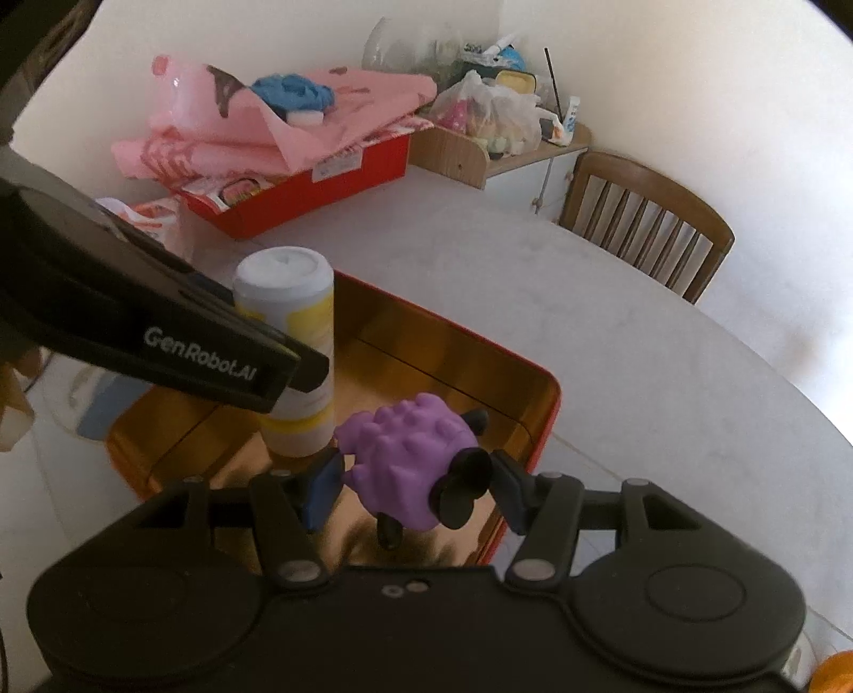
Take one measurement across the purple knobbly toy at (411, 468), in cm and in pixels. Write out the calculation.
Real span ≈ 4.6 cm
Endpoints: (349, 487), (481, 448)
Apparent span = √((481 − 349)² + (487 − 448)²) = 138 px
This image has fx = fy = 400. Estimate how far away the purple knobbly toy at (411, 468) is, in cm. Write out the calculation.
Distance from the camera = focal length × real span / apparent span = 400 × 4.6 / 138 = 13.3 cm
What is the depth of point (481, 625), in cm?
4.6
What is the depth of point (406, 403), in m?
0.139
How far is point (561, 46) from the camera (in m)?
0.755
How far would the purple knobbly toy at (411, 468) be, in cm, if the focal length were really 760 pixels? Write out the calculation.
Distance from the camera = focal length × real span / apparent span = 760 × 4.6 / 138 = 25.3 cm
